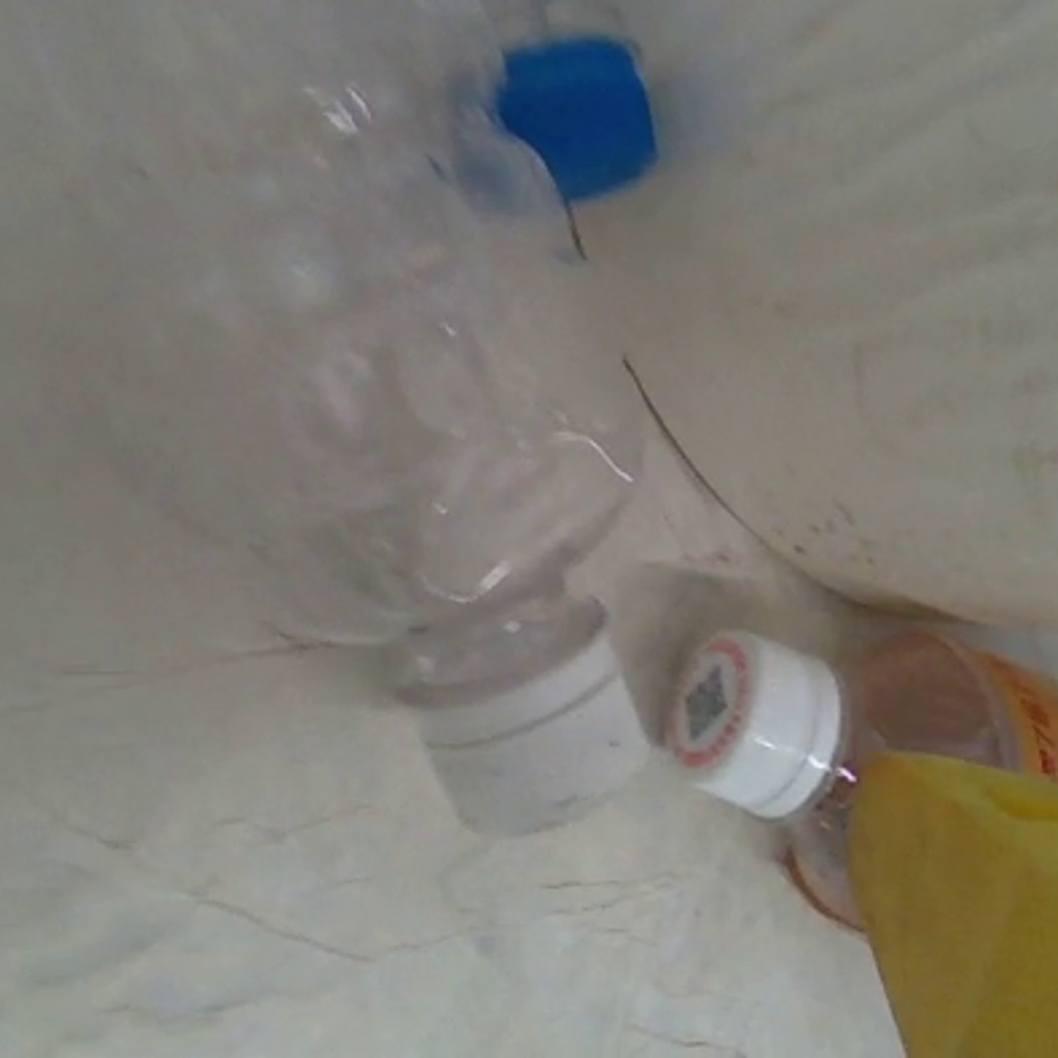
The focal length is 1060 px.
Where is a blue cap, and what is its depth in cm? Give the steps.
Pixel: (570, 98)
Edges: (559, 42), (590, 197)
Apparent size = √((590 − 559)² + (197 − 42)²) = 158 px
Actual size ≈ 2.6 cm
Depth = focal length × actual size / apparent size = 1060 × 2.6 / 158 = 17.4 cm
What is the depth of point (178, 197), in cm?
12.9
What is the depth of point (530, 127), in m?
0.164
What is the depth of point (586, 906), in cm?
18.8
